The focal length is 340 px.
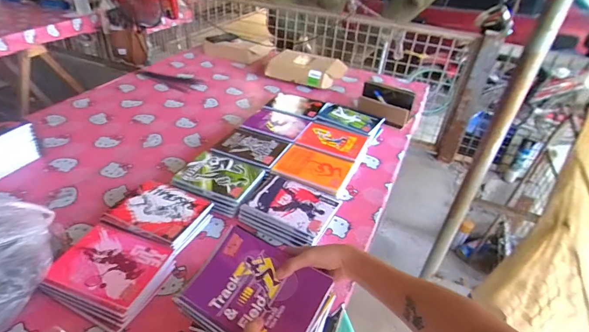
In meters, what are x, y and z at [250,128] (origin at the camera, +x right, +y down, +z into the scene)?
(-0.148, -0.125, 1.146)

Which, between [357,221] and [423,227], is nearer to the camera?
[357,221]

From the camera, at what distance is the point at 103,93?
4.626 ft

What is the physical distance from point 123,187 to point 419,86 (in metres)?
1.458

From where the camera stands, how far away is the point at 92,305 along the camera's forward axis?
616 mm

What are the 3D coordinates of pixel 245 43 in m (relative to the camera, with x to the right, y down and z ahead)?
(-0.270, -0.678, 1.922)

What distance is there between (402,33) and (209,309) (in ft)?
5.270

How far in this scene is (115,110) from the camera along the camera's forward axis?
132.3cm

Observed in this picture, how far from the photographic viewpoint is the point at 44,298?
2.124ft

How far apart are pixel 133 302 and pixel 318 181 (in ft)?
1.789

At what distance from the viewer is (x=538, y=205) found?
71.48 inches

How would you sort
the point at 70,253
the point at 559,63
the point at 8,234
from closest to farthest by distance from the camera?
the point at 8,234
the point at 70,253
the point at 559,63

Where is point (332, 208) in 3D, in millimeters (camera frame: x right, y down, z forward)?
(97, 107, 868)

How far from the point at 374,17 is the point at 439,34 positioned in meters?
0.322

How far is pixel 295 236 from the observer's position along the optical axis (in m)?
0.800

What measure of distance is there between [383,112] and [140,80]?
1079 millimetres

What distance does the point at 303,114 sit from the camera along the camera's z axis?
1.288m

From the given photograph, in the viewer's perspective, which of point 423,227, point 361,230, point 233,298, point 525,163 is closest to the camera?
point 233,298

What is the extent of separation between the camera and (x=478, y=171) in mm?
1299

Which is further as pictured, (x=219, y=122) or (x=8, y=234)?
(x=219, y=122)

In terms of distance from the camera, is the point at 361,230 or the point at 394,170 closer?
the point at 361,230

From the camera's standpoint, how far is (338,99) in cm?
152.8

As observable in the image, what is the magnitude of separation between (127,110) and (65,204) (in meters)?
0.545
